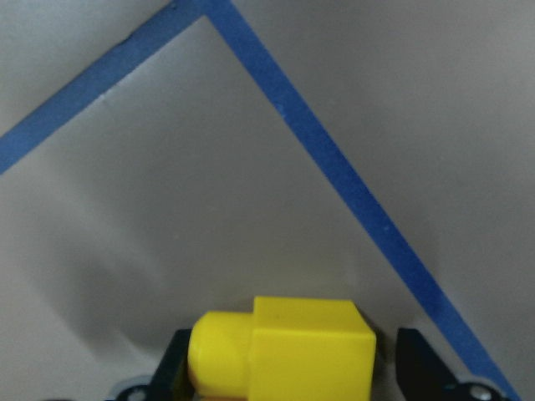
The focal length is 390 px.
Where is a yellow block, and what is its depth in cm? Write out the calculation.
Pixel: (296, 350)
Edge pixels: (189, 348), (374, 348)
Size in the image = 374 - 189 = 185 px
Real size ≈ 5.9 cm
Distance = focal length × real size / size in the image = 390 × 5.9 / 185 = 12.4 cm
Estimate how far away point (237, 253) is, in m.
0.145
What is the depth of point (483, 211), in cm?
14.8
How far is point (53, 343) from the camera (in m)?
0.145
